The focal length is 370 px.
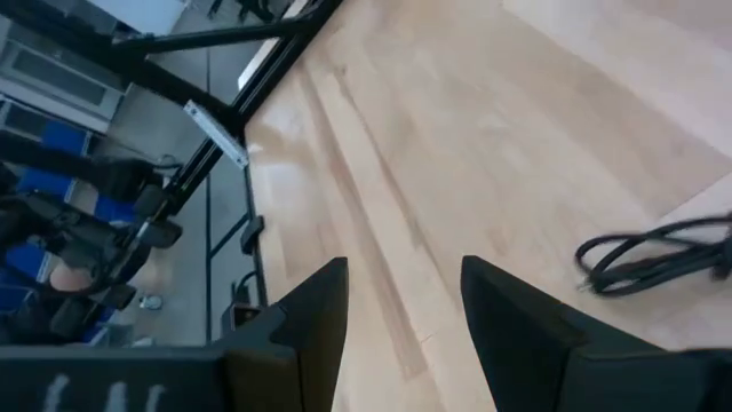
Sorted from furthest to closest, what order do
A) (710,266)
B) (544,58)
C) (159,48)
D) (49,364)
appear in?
(159,48) > (544,58) > (710,266) > (49,364)

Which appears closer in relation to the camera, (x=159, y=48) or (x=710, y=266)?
(x=710, y=266)

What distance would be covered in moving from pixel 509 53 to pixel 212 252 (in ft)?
7.640

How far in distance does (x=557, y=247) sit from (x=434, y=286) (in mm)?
99

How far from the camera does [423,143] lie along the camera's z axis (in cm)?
35.8

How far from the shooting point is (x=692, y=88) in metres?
0.220

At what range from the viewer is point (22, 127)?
3073mm

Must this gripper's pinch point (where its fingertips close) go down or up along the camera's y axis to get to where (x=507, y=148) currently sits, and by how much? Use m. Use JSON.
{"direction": "up", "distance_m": 0.067}

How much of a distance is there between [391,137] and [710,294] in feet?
0.919

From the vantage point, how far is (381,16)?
47.6 cm

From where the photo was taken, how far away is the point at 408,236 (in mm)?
336

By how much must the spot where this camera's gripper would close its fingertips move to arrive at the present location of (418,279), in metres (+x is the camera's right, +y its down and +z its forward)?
(0.032, 0.041, 0.205)

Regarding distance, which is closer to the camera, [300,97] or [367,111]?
[367,111]

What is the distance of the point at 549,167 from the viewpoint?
0.266 m

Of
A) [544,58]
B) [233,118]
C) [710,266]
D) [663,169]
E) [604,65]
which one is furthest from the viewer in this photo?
[233,118]

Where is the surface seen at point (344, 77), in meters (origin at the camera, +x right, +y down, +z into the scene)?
(-0.030, -0.176, 0.493)

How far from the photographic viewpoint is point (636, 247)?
0.704 feet

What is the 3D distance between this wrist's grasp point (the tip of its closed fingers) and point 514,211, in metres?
0.193

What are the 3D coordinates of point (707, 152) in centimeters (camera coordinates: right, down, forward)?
(19.1, -3.2, 20.6)

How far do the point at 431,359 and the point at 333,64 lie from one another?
41.0 centimetres

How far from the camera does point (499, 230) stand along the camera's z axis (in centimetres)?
27.7

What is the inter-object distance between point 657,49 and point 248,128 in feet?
1.918

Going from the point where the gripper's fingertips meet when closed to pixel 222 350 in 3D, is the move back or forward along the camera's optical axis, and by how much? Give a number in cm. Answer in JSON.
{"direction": "back", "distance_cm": 7.4}

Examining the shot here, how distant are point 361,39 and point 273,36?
176 millimetres

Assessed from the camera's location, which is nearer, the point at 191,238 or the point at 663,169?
the point at 663,169

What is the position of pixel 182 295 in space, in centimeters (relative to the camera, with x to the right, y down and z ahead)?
(-122.4, 57.3, 243.3)

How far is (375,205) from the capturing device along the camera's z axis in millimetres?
377
